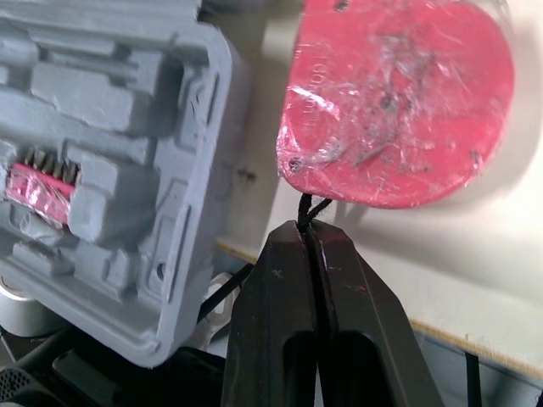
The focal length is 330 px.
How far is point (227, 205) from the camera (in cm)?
12.3
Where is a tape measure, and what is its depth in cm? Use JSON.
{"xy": [400, 111], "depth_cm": 8.3}
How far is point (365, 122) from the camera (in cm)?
8.6
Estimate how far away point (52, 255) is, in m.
0.152
